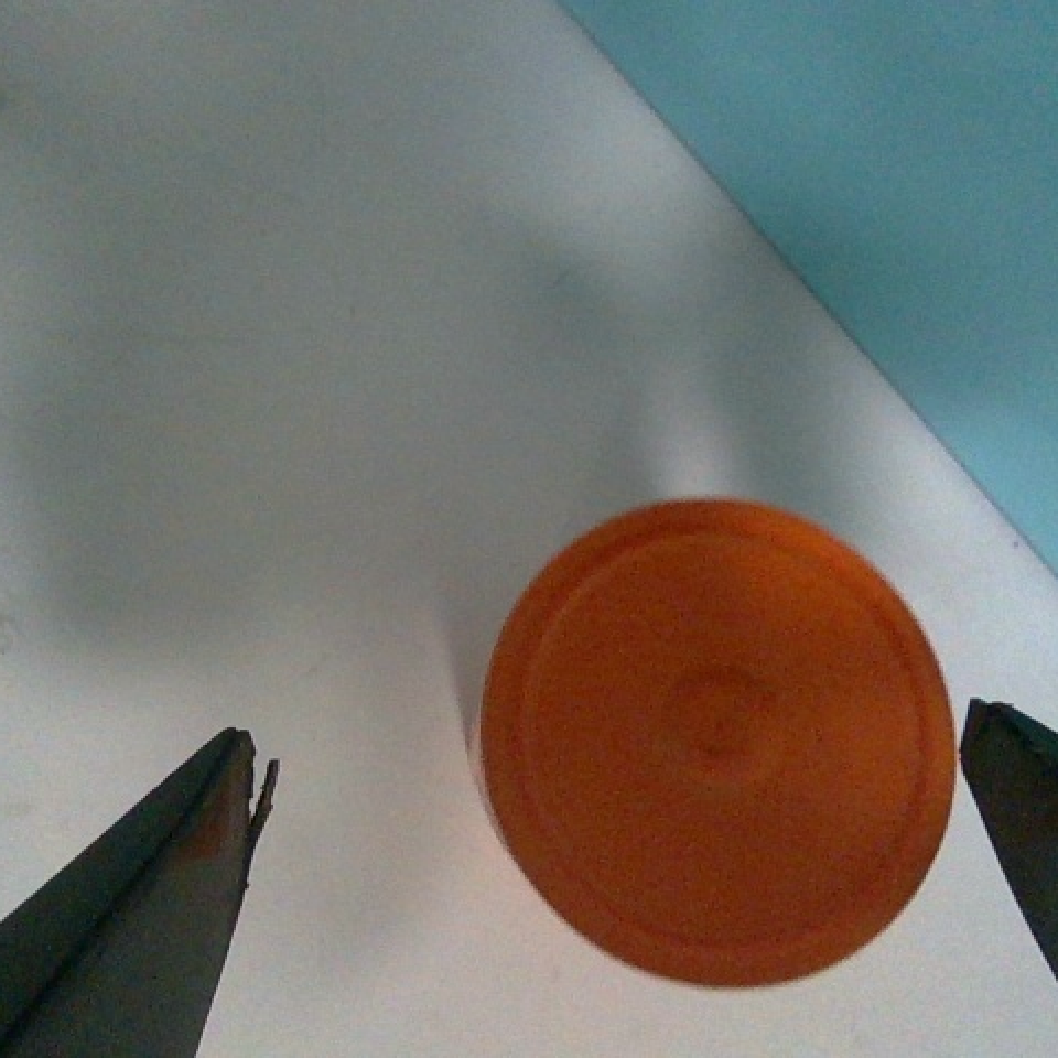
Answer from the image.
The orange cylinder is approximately 4.6 cm in width.
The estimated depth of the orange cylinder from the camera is 8.4 cm.
